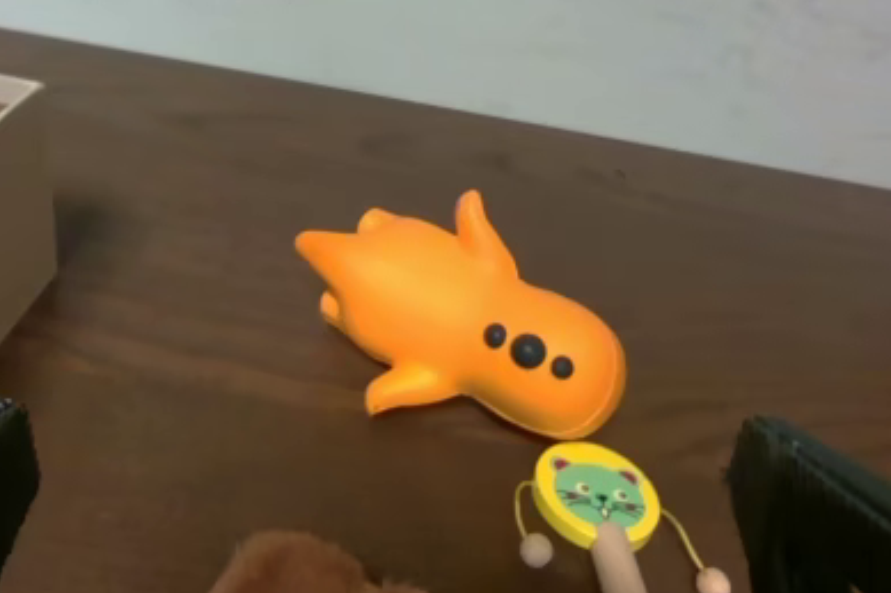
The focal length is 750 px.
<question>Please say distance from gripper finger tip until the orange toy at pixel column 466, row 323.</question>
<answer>It's 21.7 cm.</answer>
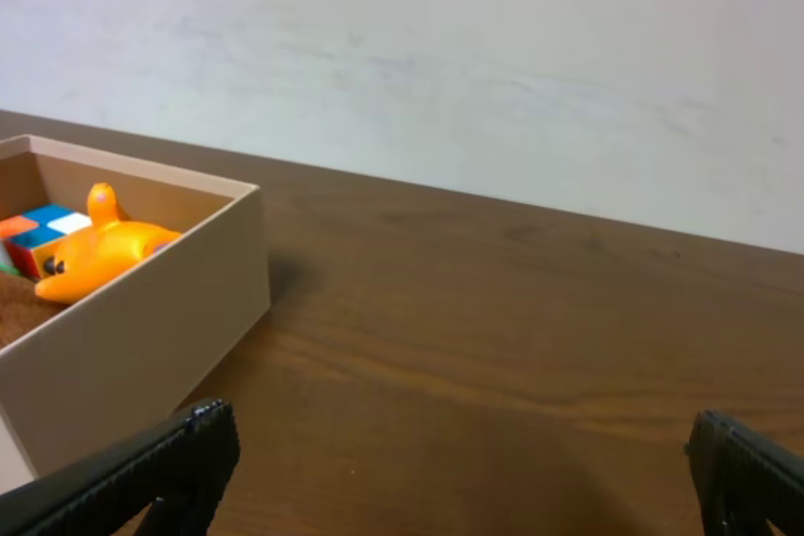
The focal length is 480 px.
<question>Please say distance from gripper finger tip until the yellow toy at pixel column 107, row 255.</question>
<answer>It's 26.1 cm.</answer>
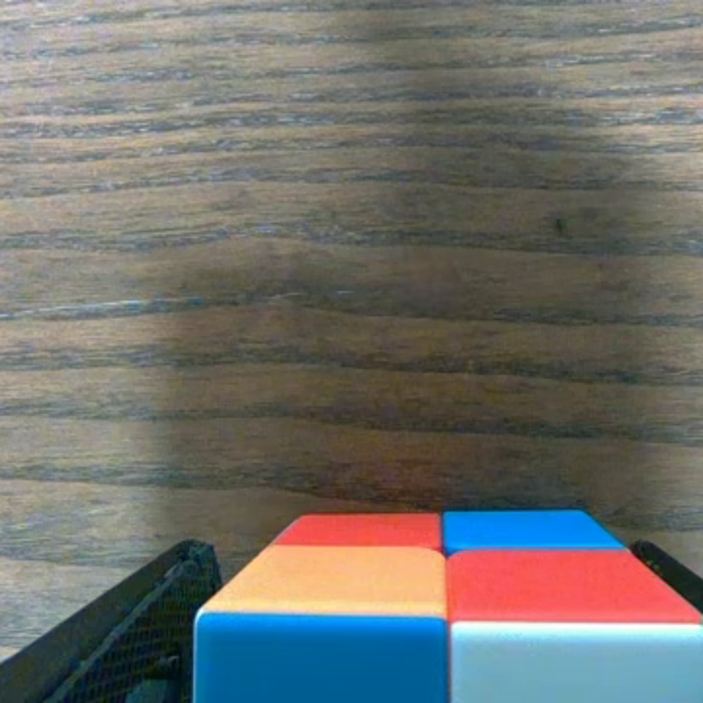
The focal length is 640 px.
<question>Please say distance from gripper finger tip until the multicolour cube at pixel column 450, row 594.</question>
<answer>It's 3.0 cm.</answer>
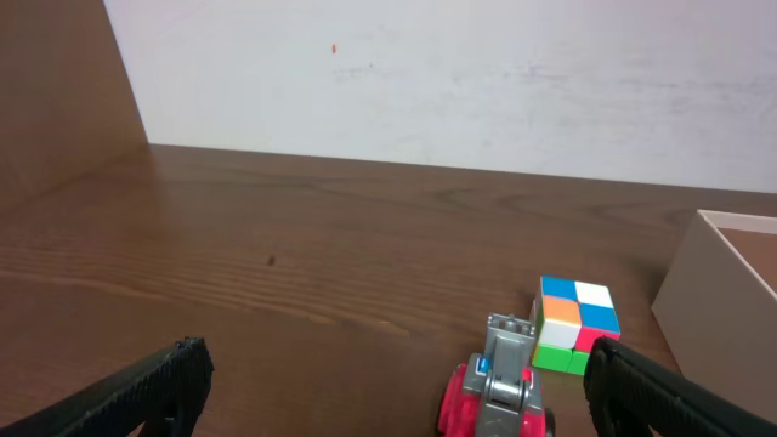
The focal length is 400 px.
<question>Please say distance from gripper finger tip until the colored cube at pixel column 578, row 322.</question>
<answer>It's 21.7 cm.</answer>
